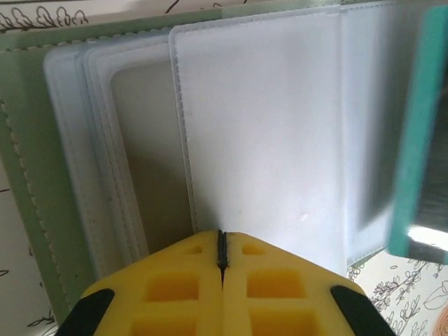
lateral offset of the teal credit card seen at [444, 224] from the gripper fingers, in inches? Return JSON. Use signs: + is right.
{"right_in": 2.8}
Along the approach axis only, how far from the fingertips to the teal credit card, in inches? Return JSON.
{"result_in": 0.6}
